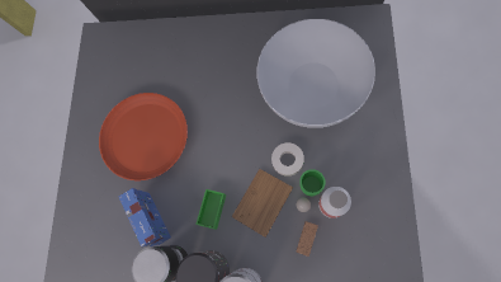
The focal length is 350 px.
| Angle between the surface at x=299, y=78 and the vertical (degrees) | 90 |
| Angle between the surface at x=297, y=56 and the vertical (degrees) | 60 |
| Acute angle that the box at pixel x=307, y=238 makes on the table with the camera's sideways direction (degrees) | 70 |
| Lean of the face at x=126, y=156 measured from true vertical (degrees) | 90 |
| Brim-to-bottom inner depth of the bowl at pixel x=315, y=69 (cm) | 7.3 |
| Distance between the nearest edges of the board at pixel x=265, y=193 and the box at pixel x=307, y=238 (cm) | 5.3 |
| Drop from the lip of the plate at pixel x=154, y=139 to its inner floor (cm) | 1.7 |
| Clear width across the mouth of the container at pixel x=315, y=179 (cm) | 4.1 |
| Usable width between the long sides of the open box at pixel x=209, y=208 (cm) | 3.2 |
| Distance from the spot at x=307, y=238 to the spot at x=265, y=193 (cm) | 11.8 |
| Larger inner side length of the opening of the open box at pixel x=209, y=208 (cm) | 6.6 |
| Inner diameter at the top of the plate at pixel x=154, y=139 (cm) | 19.3 |
